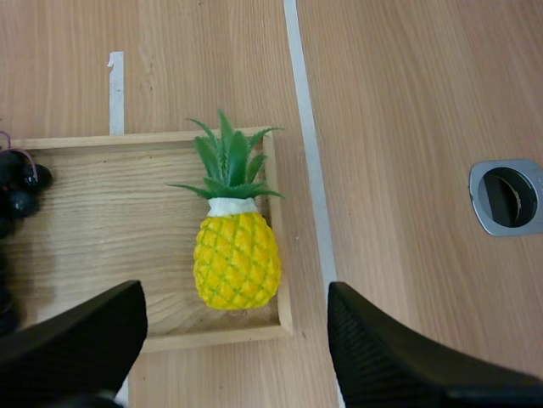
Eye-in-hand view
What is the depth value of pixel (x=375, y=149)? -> approx. 291 mm
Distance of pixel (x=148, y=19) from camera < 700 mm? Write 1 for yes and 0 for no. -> 1
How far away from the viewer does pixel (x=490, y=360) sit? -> approx. 260 mm
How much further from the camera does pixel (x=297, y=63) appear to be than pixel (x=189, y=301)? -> approx. 57 mm
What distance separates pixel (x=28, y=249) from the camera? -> approx. 245 mm
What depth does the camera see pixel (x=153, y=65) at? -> approx. 293 mm
